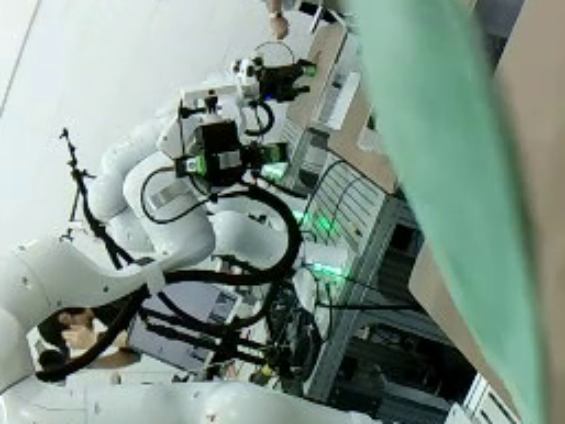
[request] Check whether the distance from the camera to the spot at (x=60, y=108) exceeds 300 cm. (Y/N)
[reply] Y
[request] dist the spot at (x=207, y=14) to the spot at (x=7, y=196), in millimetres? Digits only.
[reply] 1396
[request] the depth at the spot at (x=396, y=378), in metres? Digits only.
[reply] 2.632
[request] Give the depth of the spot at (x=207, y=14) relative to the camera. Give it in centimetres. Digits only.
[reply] 395.2
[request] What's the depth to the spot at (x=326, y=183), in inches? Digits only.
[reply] 111.5
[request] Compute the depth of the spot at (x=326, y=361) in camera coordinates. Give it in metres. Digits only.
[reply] 2.097
